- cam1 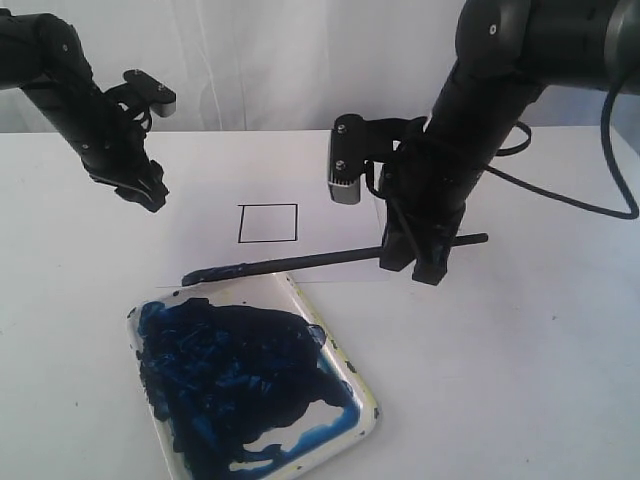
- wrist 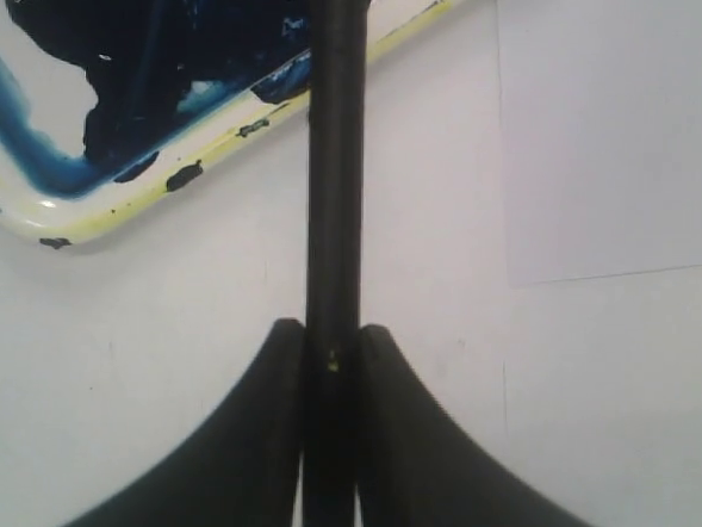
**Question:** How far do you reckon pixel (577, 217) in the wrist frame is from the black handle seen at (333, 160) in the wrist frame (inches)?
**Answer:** 7.0 in

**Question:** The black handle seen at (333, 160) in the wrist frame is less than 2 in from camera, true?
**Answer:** no

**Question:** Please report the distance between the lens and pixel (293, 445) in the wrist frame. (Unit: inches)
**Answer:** 3.7 in

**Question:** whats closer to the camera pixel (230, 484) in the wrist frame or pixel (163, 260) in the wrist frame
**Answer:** pixel (230, 484) in the wrist frame

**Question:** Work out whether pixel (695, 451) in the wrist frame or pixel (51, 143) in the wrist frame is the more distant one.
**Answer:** pixel (695, 451) in the wrist frame

